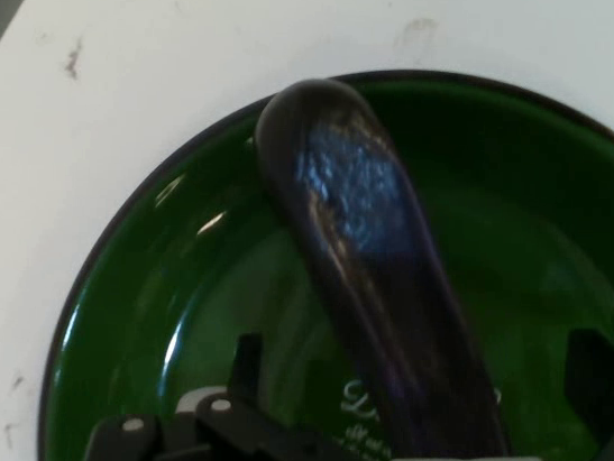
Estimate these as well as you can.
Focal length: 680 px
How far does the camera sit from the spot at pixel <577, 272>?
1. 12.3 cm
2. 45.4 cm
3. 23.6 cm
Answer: 3. 23.6 cm
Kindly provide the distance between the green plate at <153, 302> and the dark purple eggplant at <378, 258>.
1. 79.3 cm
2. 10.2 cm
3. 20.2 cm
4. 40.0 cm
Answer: 2. 10.2 cm
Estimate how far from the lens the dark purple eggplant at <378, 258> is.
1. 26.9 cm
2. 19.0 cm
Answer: 2. 19.0 cm
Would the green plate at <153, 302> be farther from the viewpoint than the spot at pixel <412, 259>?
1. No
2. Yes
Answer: 2. Yes
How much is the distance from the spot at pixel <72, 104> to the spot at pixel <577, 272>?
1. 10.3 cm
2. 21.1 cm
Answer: 2. 21.1 cm
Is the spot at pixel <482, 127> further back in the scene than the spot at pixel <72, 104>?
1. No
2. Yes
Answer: 1. No
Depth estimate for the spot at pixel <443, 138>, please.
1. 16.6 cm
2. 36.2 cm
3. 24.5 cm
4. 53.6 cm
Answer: 3. 24.5 cm
